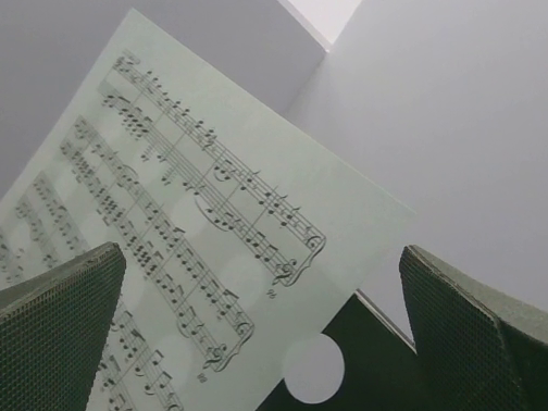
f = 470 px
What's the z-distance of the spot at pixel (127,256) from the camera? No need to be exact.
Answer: 22 centimeters.
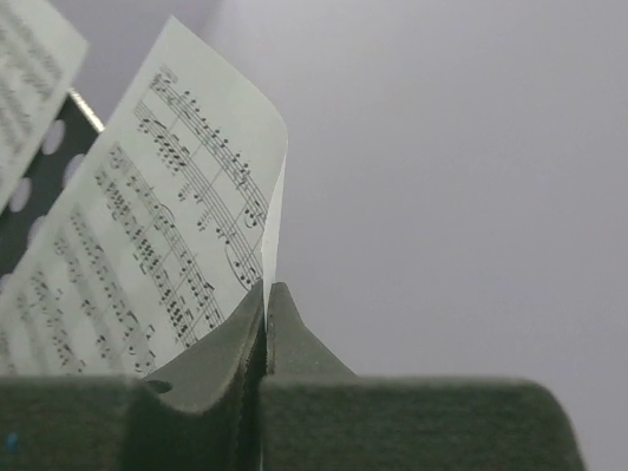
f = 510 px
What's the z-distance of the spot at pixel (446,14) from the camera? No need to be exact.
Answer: 65 centimeters.
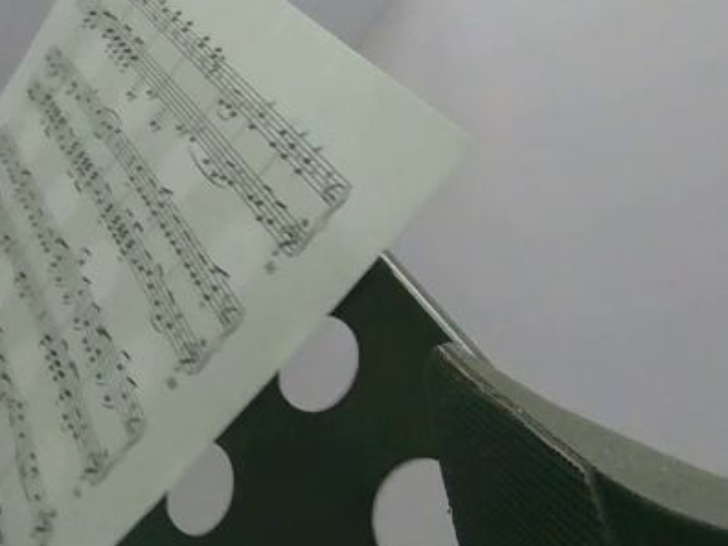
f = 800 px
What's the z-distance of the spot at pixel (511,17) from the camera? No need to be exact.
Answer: 76 centimeters.
